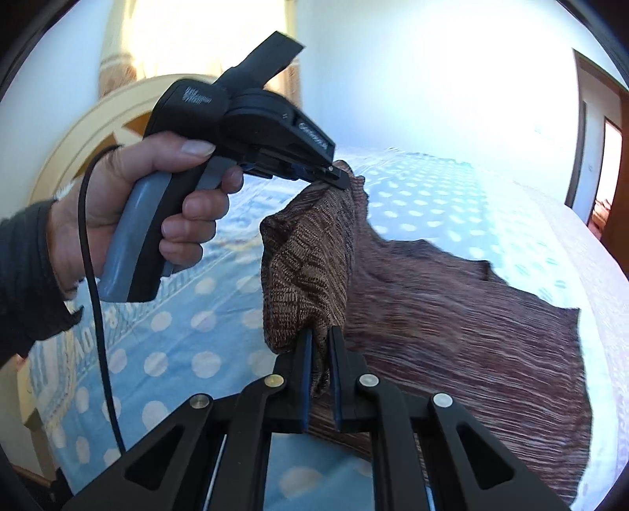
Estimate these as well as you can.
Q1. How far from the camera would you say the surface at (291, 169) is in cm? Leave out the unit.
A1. 16.9

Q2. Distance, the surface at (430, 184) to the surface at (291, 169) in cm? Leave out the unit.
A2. 52.4

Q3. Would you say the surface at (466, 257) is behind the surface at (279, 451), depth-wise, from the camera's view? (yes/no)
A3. Yes.

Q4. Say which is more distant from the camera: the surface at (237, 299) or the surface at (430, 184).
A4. surface at (430, 184)

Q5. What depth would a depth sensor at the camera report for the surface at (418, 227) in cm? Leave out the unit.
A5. 35.4

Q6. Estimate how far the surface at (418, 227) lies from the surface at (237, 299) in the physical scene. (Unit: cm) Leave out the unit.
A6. 28.6

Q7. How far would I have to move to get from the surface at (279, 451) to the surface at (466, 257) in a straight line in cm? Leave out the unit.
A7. 30.4

